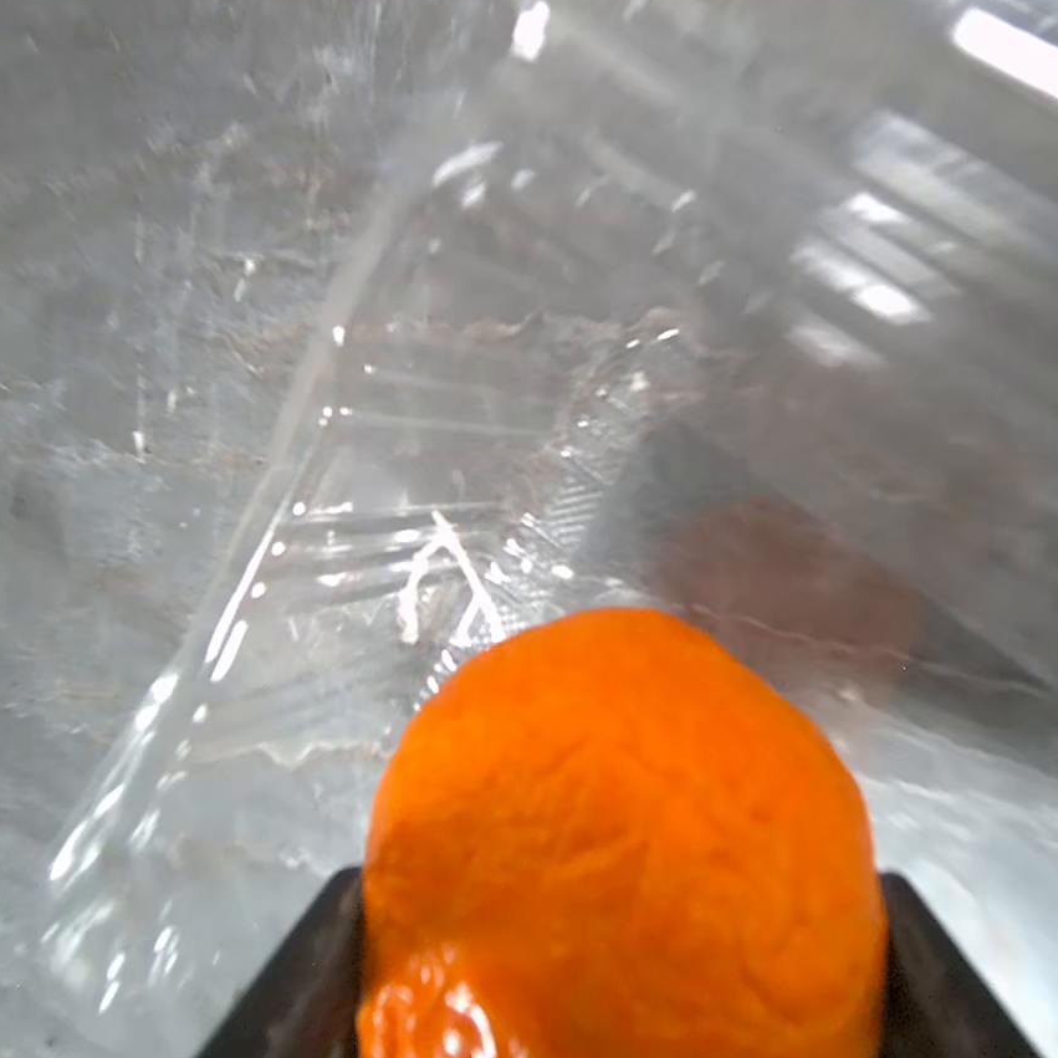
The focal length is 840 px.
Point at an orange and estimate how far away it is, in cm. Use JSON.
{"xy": [624, 911], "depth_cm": 7.0}
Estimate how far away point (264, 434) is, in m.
0.168
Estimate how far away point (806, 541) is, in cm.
13.3
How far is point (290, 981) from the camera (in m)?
0.069
